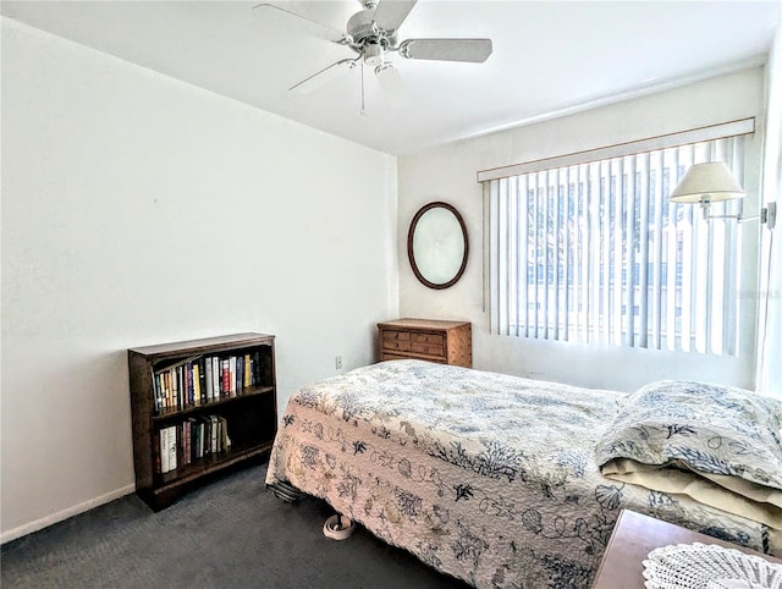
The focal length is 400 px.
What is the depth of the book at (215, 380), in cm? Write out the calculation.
Edge pixels: (215, 356), (217, 399)
Actual size ~ 27.2 cm
Size in the image = sqrt((217 - 215)**2 + (399 - 356)**2) = 43 px
Distance = focal length * actual size / size in the image = 400 * 27.2 / 43 = 253.0 cm
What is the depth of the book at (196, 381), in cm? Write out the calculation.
Edge pixels: (196, 363), (197, 404)
Actual size ~ 25.8 cm
Size in the image = sqrt((197 - 196)**2 + (404 - 363)**2) = 41 px
Distance = focal length * actual size / size in the image = 400 * 25.8 / 41 = 251.7 cm
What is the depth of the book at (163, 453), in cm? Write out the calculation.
Edge pixels: (163, 428), (164, 473)
Actual size ~ 25.7 cm
Size in the image = sqrt((164 - 163)**2 + (473 - 428)**2) = 45 px
Distance = focal length * actual size / size in the image = 400 * 25.7 / 45 = 228.4 cm
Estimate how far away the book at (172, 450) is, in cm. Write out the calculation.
Edge pixels: (171, 426), (172, 470)
Actual size ~ 25.7 cm
Size in the image = sqrt((172 - 171)**2 + (470 - 426)**2) = 44 px
Distance = focal length * actual size / size in the image = 400 * 25.7 / 44 = 233.6 cm
